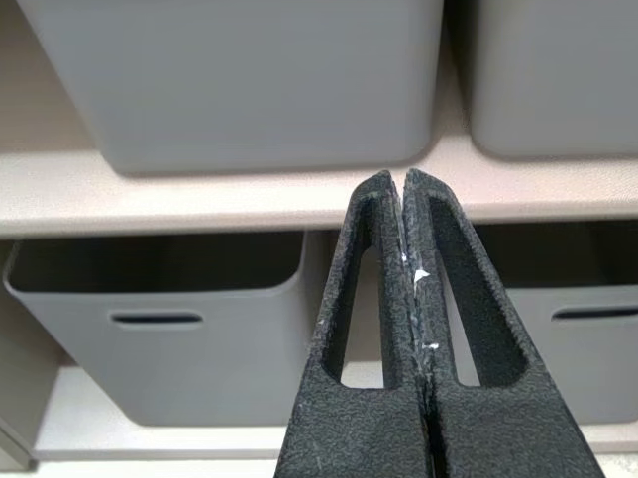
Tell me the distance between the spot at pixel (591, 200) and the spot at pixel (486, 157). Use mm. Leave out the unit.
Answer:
73
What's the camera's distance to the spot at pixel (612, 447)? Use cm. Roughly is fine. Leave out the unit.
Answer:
71
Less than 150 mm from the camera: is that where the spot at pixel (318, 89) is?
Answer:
nope
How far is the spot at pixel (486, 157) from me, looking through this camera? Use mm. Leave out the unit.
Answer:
430
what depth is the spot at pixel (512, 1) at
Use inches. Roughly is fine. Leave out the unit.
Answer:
13
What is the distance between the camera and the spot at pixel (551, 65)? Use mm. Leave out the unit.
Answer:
355
